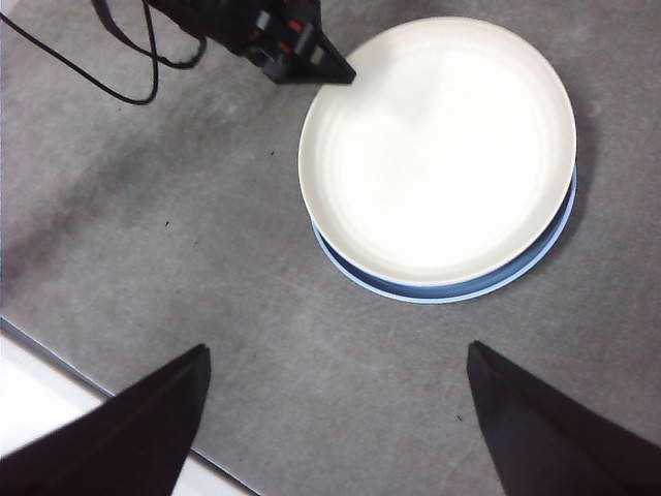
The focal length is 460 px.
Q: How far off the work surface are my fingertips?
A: Approximately 0.218 m
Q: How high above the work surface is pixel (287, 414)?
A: Approximately 0.000 m
